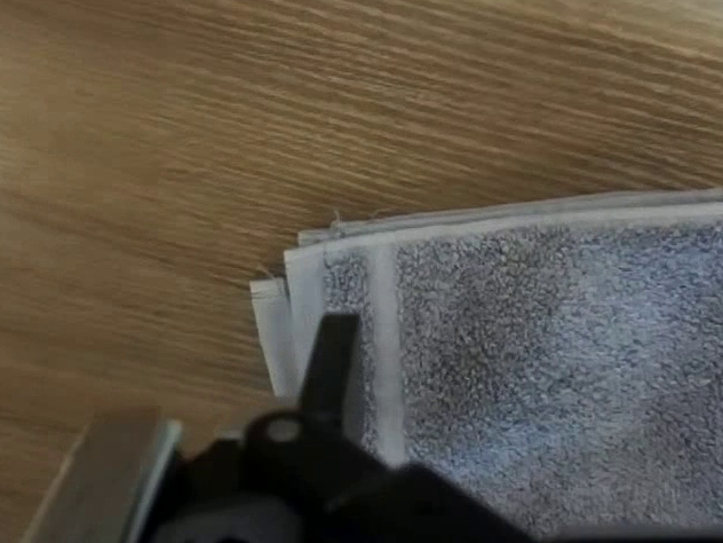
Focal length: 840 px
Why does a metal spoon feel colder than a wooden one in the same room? Metal conducts heat away from your hand faster than wood does.
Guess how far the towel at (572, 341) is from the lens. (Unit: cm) Roughly 30.6 centimeters
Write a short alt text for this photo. A robot gripper reaches toward the corner of a folded gray towel on a wooden surface.
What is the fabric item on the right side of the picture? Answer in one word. Towel
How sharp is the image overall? Somewhat soft and blurry
